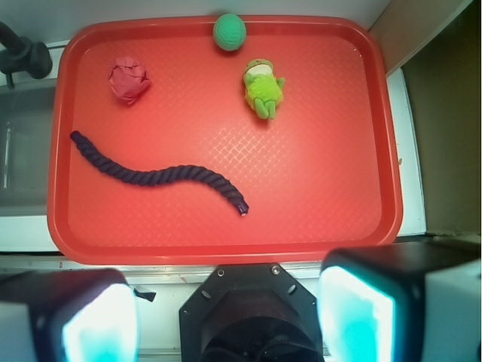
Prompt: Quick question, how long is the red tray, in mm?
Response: Approximately 408 millimetres.

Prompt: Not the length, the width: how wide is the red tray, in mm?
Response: I'd say 256 millimetres.

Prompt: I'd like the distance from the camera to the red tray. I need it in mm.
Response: Looks like 295 millimetres.

